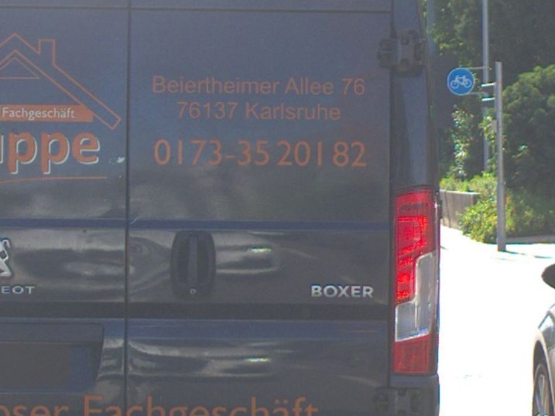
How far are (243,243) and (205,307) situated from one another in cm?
23

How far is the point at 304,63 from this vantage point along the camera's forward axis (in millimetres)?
8282

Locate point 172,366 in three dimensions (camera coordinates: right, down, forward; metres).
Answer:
(-0.33, 0.49, 8.22)

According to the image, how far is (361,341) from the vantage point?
8264mm

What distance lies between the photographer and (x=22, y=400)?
8.19 m

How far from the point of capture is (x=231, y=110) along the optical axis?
27.2 feet

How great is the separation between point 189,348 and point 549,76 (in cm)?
4754

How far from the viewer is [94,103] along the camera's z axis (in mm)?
8222

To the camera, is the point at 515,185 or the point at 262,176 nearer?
the point at 262,176

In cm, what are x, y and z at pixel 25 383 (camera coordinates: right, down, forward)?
(-80, 55, 835)

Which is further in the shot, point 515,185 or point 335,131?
point 515,185

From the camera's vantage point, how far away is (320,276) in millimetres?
8260

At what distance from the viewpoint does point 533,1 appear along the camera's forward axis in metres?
59.9

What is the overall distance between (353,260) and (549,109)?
46.7 meters

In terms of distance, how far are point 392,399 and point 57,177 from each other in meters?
1.24

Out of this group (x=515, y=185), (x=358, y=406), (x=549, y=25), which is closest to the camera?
(x=358, y=406)

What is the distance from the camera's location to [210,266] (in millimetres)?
8198

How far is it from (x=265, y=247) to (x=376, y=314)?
0.40m

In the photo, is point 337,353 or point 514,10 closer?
point 337,353

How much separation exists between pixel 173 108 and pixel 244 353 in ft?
2.59

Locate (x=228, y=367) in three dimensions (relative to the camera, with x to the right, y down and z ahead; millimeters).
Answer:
(-152, 497, 8283)

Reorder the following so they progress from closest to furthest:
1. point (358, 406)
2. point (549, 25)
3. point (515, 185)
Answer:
point (358, 406) → point (515, 185) → point (549, 25)

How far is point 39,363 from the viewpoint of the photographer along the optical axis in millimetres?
8241
